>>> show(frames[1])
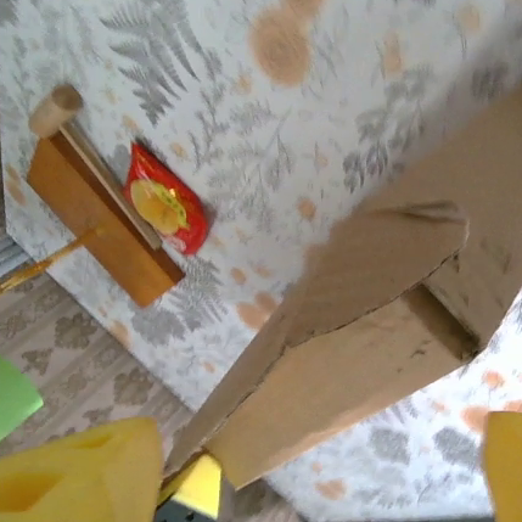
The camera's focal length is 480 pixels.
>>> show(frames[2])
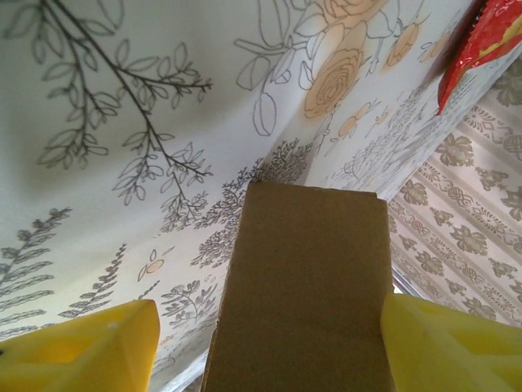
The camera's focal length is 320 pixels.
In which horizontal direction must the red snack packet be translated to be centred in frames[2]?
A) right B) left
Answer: B)
